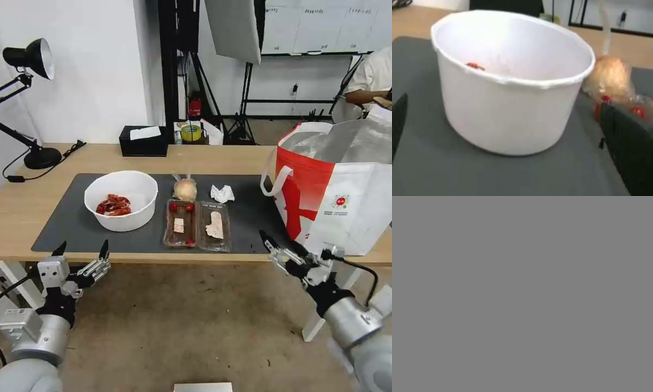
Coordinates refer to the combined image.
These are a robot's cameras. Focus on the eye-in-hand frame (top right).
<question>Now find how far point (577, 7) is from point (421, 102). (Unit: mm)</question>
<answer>2822mm</answer>
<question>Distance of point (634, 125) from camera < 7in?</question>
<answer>yep</answer>
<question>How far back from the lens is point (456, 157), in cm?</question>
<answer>31.0cm</answer>
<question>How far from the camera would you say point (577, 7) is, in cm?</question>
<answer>298.5cm</answer>
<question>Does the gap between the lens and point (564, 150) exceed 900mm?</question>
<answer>nope</answer>
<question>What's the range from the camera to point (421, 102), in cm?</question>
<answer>38.3cm</answer>
